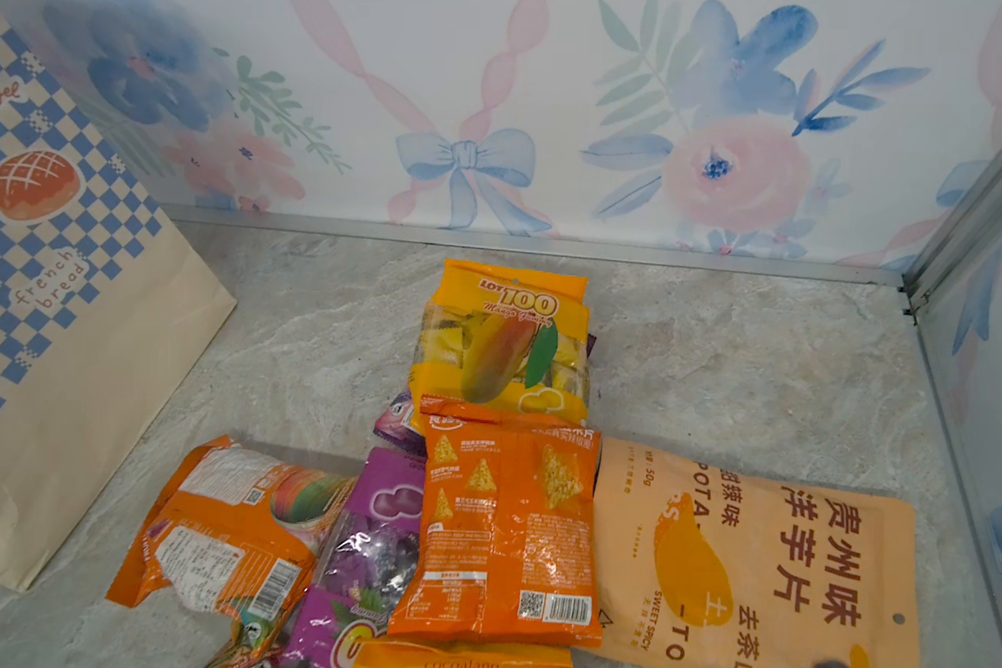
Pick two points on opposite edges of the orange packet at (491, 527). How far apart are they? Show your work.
Physical size ≈ 11.2 cm
Edge pixels: (422, 518), (592, 542)
Size in the image = √((592 - 422)² + (542 - 518)²) = 172 px
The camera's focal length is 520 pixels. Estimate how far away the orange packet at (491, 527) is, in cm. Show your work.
Distance = focal length × physical size / size in the image = 520 × 11.2 / 172 = 33.9 cm
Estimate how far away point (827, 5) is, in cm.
39.4
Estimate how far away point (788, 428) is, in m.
0.474
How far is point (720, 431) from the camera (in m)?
0.471
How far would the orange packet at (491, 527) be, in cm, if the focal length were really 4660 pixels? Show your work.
Distance = focal length × physical size / size in the image = 4660 × 11.2 / 172 = 303.4 cm
